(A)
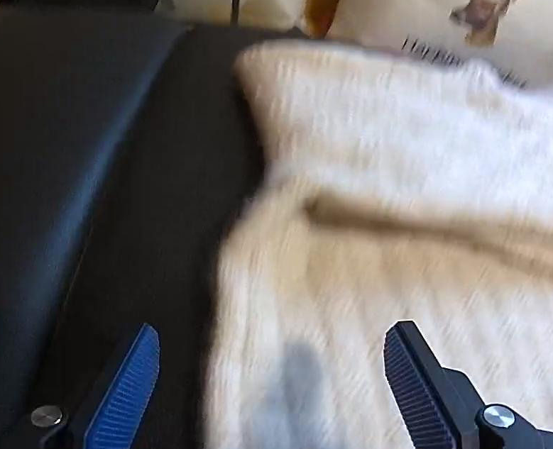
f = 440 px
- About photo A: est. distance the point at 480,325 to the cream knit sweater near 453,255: 3.9 centimetres.
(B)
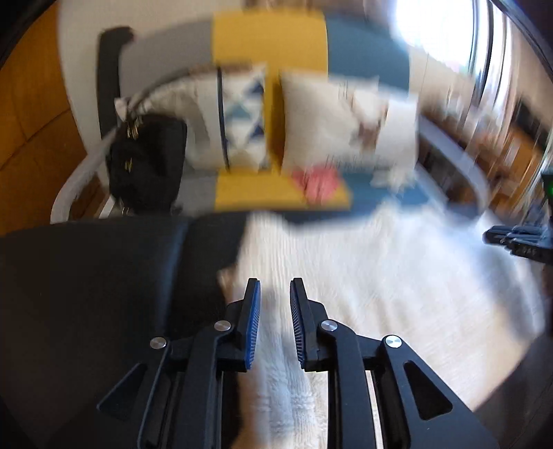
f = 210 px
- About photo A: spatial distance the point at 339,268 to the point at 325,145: 5.8 centimetres.
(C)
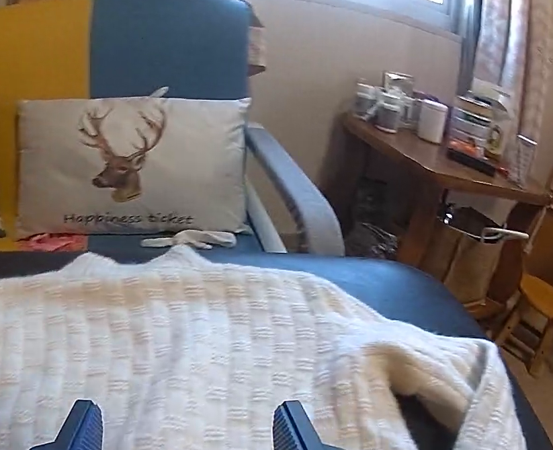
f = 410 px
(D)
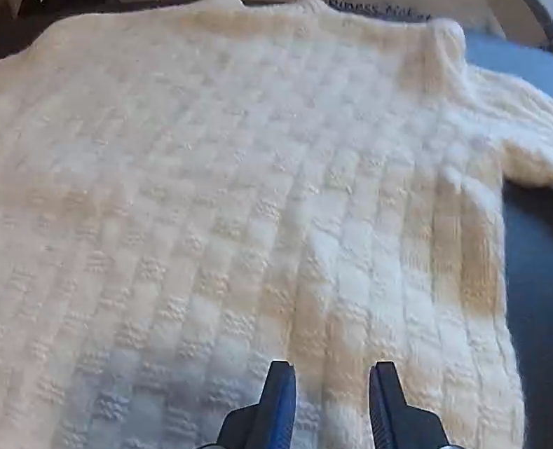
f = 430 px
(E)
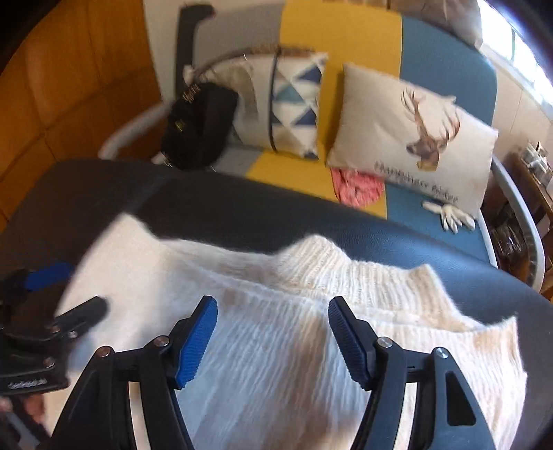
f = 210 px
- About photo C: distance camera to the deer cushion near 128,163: 79.4 centimetres.
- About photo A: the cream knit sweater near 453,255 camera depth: 20.3 centimetres.
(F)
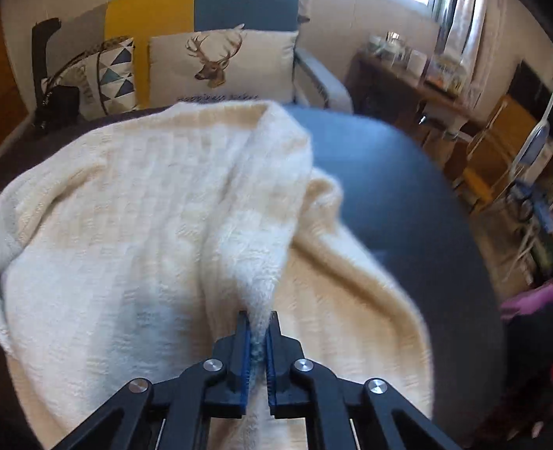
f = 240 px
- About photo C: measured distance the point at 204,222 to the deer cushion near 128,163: 20.4 centimetres.
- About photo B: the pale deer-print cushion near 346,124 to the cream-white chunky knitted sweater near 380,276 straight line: 51.9 centimetres.
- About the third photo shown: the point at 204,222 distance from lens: 87.1 centimetres.
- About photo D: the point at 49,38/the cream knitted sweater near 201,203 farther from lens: The point at 49,38.
